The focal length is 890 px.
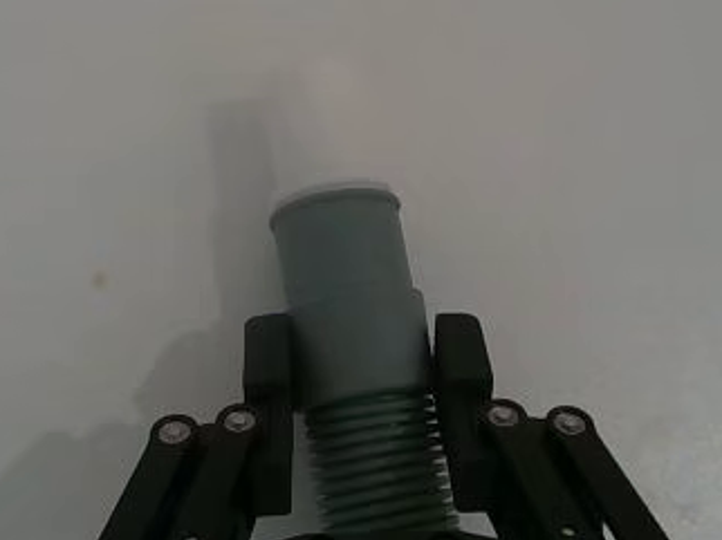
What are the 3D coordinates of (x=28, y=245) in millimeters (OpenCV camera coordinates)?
(-74, -5, 192)

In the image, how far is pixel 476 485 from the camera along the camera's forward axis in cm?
14.9

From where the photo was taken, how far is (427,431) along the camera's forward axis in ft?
0.528

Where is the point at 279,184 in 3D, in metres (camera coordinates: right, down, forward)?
(-0.019, -0.019, 0.201)

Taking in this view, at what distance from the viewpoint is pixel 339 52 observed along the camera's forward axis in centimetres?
21.0

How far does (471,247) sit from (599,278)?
0.030 m

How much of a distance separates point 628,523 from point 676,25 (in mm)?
139

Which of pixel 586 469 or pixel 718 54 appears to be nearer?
pixel 586 469

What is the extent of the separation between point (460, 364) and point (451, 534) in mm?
48

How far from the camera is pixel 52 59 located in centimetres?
20.3

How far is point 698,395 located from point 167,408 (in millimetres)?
116

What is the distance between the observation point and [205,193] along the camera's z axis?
0.652 feet

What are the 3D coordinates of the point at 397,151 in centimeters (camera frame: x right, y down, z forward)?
(0.8, -2.8, 20.5)

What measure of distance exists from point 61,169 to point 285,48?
5.9 cm

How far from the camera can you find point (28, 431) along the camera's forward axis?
183 mm

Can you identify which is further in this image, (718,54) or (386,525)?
(718,54)

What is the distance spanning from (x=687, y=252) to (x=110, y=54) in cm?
14.2

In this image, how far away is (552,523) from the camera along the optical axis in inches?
5.04

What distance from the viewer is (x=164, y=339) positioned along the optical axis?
7.50 inches

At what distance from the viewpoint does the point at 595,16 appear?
0.219m

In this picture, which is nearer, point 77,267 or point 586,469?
point 586,469
